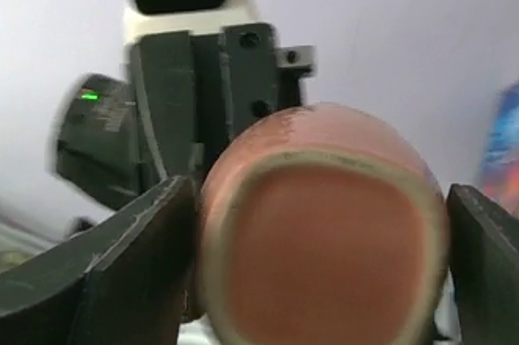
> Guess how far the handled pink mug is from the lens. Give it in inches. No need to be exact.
5
